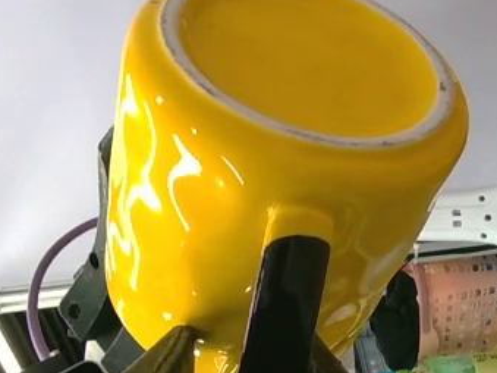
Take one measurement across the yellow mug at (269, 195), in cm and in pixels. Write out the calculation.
Real size ~ 7.5 cm
Edges: (118, 100), (394, 273)
Size in pixels = sqrt((394 - 118)**2 + (273 - 100)**2) = 326 px
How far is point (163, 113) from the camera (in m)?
0.11
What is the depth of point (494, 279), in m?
0.91
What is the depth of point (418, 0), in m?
0.69
